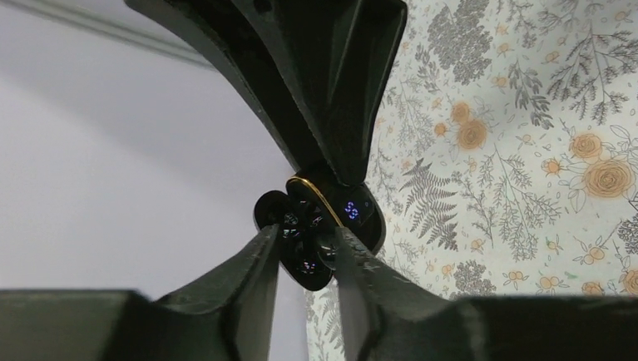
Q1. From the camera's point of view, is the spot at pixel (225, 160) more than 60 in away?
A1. no

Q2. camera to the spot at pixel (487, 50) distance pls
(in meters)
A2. Maybe 0.511 m.

